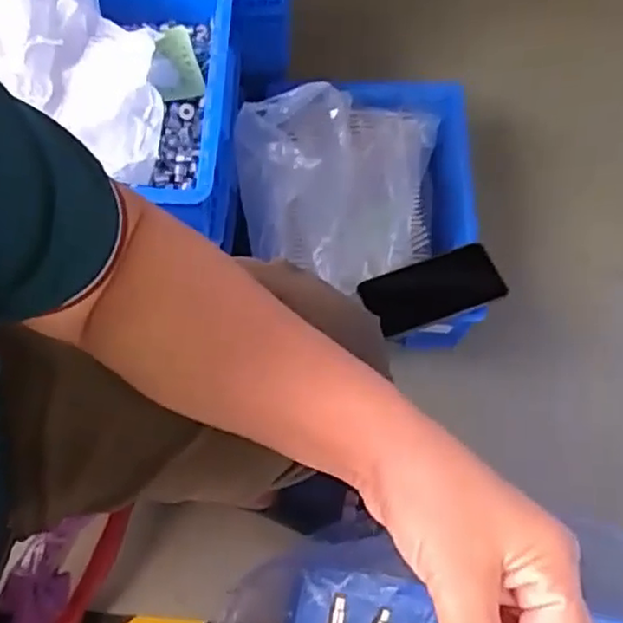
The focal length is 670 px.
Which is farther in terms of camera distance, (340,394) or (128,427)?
(128,427)

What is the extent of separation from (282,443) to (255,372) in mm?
45

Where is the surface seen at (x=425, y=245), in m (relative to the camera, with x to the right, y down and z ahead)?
(0.140, -0.083, 0.849)

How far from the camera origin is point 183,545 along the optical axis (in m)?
0.768

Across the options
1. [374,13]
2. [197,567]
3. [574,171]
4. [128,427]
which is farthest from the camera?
[374,13]

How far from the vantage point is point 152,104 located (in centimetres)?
61.8

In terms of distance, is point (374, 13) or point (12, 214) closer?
point (12, 214)

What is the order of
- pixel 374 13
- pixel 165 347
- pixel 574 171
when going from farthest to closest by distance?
1. pixel 374 13
2. pixel 574 171
3. pixel 165 347

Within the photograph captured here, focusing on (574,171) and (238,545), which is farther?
(574,171)

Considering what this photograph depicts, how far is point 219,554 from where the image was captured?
765mm

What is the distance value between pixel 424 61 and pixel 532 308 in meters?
0.593

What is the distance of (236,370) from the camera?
333mm

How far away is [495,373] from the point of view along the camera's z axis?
38.98 inches

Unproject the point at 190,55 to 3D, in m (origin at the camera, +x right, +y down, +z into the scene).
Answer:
(-0.133, -0.280, 0.708)

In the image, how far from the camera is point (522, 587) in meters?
0.287

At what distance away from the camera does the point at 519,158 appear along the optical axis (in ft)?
3.022

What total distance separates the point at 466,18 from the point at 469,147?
1.469 feet

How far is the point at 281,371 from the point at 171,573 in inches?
21.20

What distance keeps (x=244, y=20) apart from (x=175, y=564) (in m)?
0.653

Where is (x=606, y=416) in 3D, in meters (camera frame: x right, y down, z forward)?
(0.402, 0.142, 0.968)

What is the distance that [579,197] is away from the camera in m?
0.917

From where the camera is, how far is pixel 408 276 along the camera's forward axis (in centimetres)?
77.7

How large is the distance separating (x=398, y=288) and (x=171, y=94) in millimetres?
329
